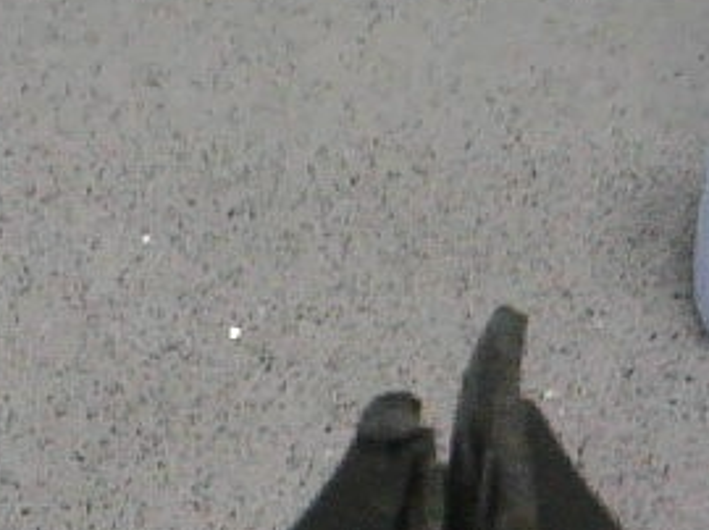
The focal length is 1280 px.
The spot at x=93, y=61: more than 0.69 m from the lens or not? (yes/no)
no
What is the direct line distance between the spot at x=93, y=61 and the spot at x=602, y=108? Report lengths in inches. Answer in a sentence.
distance from the spot at x=93, y=61 to the spot at x=602, y=108 is roughly 7.5 in
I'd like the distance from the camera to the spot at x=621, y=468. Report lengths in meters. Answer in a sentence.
Along the camera's viewing axis, the spot at x=621, y=468 is 0.374 m out.
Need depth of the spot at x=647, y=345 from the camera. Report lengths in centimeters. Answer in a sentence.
Relative to the camera, the spot at x=647, y=345 sits at a depth of 40.5 cm.
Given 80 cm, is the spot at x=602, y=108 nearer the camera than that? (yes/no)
yes
